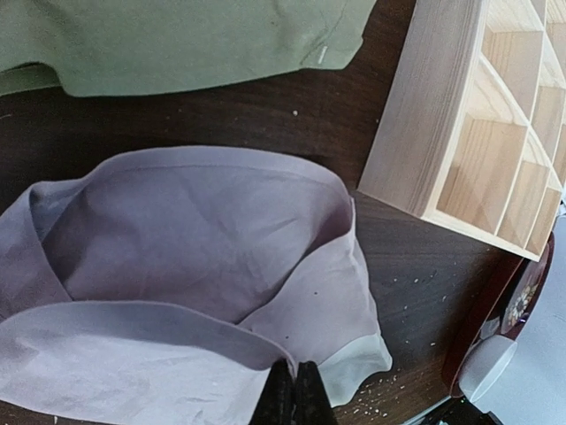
the green cloth at x=177, y=44 distance from lens: 96 millimetres
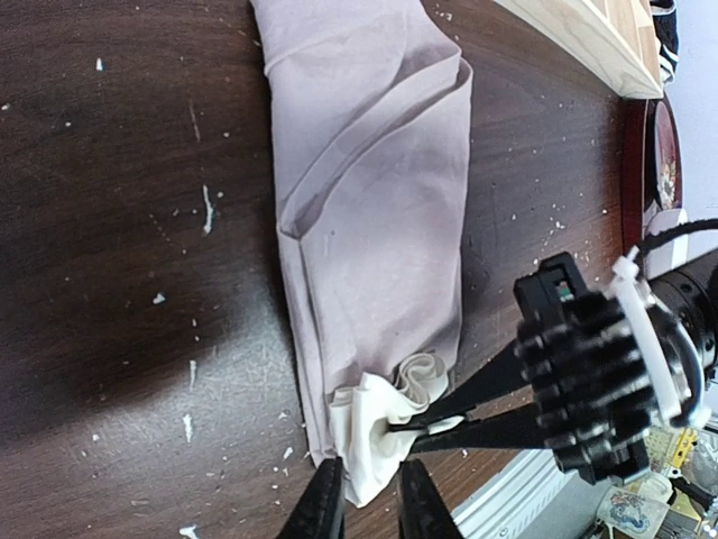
the underwear at x=370, y=202 distance from lens: 149 millimetres
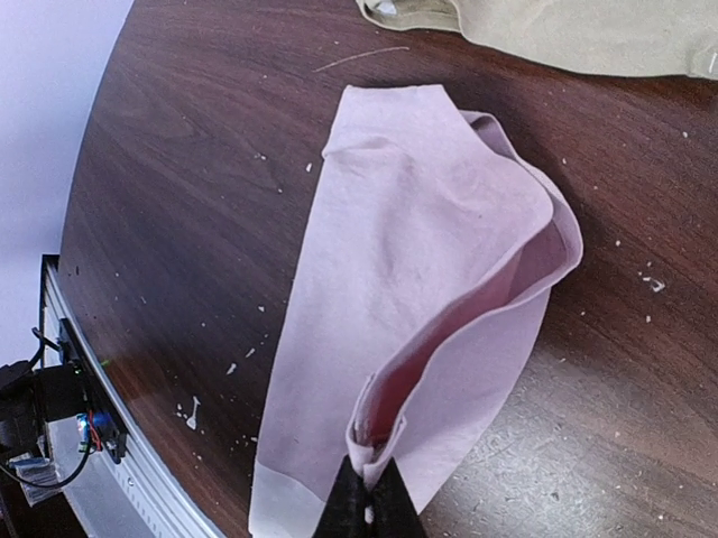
the spot at pixel x=291, y=201 distance from lens: 194 millimetres
